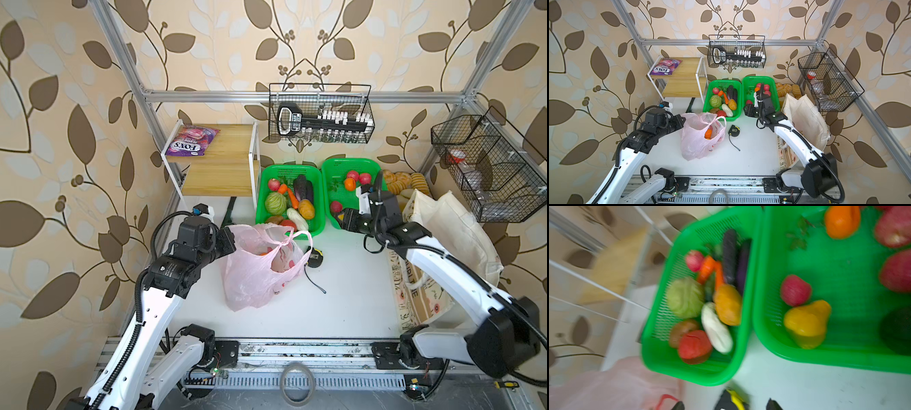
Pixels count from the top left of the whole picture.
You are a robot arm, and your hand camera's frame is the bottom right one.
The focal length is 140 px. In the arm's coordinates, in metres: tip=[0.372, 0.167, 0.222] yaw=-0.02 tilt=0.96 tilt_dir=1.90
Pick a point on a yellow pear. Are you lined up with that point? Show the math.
Yellow pear: pixel (807, 322)
Where the gripper would land if it went straight down: (775, 399)
Offset right in the picture ≈ 0.072 m
Offset up in the picture ≈ 0.099 m
Picture right, in the arm's axes = (cos(yaw), sin(yaw)) = (cos(-0.02), sin(-0.02)) = (1.000, -0.020)
Picture up, in the arm's axes = (-sin(yaw), cos(yaw)) = (0.020, 1.000)
Move = offset right · picture right + offset up · picture up = 0.072 · (1.000, -0.020) + 0.099 · (0.020, 1.000) = (0.074, 0.098) m
Target = tip + move = (0.372, 0.167) + (0.074, 0.098) = (0.446, 0.265) m
Distance to move = √(0.074² + 0.098²) = 0.123 m
Lined up (within 0.02 m)? 0.123 ≥ 0.02, so no
